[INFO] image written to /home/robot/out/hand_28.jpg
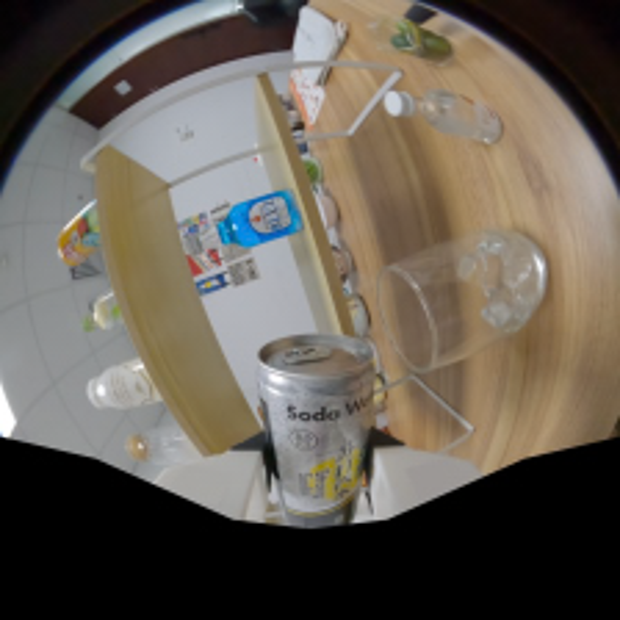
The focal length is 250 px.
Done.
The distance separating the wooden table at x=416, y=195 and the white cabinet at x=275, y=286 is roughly 178.2 cm.
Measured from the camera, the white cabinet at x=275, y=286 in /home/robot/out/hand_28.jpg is 198.6 cm away.
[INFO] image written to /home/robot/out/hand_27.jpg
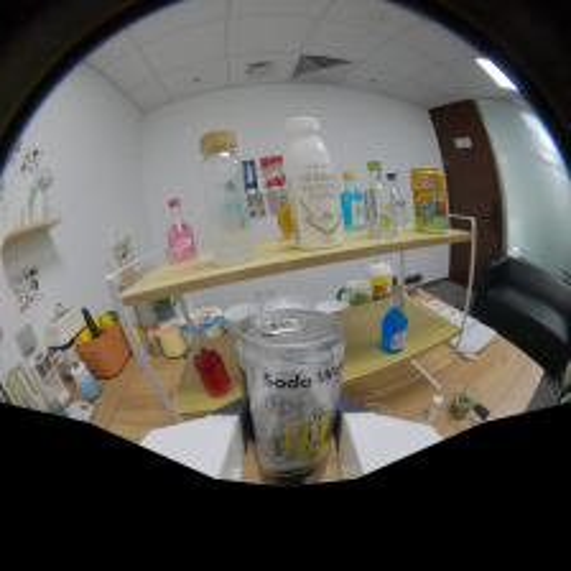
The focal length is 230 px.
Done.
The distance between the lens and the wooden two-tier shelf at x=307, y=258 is 20.5 cm.
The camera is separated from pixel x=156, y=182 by 162.8 cm.
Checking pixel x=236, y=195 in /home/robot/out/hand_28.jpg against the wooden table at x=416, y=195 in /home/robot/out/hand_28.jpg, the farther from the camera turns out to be pixel x=236, y=195 in /home/robot/out/hand_28.jpg.
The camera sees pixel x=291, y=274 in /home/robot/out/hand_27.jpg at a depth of 213.6 cm.
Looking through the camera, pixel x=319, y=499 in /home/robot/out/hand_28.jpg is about 8.6 cm away.
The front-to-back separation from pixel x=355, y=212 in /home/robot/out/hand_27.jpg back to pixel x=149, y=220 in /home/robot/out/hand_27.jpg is 140.0 cm.
